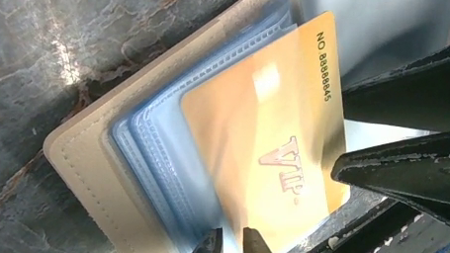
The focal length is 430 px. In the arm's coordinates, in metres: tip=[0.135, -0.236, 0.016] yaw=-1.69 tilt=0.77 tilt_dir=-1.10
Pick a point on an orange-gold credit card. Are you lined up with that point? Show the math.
Orange-gold credit card: at (272, 133)
Spot straight below the gripper: (213, 225)
Offset right in the picture: about 0.014 m
Offset up in the picture: about 0.037 m
Picture right, in the arm's axes = (cos(yaw), sin(yaw)) = (cos(-1.69), sin(-1.69)) = (-0.119, -0.993)
Picture up, in the arm's axes = (-sin(yaw), cos(yaw)) = (0.993, -0.119)
Move = offset right * picture right + offset up * picture up = 0.014 * (-0.119, -0.993) + 0.037 * (0.993, -0.119) = (0.035, -0.018) m
Target = tip + move = (0.135, -0.236) + (0.035, -0.018) = (0.170, -0.254) m
Distance to move = sqrt(0.035^2 + (-0.018)^2) = 0.039 m
Lined up (within 0.02 m)? 0.039 >= 0.02, so no
